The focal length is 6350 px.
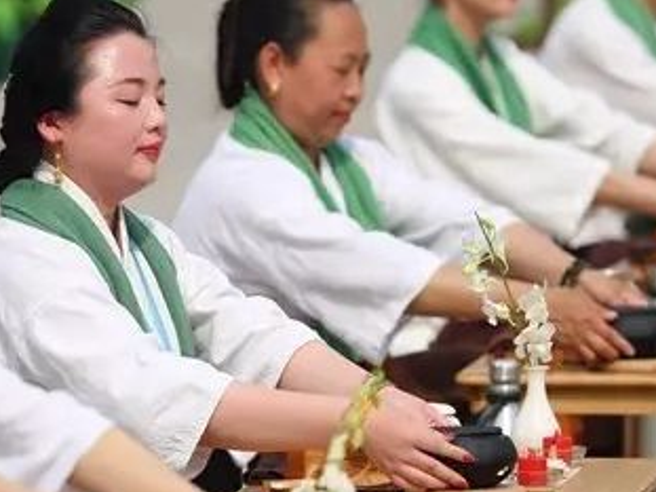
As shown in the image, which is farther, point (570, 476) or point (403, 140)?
point (403, 140)

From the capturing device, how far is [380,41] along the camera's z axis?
27.5 meters

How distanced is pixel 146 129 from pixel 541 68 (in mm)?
5320

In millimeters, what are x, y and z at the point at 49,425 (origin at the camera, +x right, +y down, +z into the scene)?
(-332, 214, 7574)

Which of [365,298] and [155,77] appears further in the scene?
[365,298]

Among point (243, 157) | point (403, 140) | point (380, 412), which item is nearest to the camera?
point (380, 412)

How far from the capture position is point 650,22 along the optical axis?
15859mm

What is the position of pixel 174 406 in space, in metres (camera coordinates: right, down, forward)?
(-0.22, 0.23, 9.26)

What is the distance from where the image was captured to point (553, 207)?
46.0 ft

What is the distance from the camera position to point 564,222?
14061 millimetres

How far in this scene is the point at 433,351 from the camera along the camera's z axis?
492 inches

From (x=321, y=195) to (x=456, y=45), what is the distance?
204 cm

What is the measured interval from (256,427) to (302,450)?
139mm

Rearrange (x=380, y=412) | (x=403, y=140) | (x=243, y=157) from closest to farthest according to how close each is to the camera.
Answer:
(x=380, y=412)
(x=243, y=157)
(x=403, y=140)

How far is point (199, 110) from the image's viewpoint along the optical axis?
25.2 meters

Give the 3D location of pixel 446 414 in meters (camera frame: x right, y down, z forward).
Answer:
(0.18, 0.25, 9.56)

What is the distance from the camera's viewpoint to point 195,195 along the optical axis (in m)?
11.6

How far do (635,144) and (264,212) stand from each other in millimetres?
3669

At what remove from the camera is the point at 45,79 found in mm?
9357

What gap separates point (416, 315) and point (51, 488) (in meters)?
4.41

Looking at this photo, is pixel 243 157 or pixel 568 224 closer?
pixel 243 157

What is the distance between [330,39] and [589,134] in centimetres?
359

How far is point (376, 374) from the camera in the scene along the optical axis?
8.92 metres
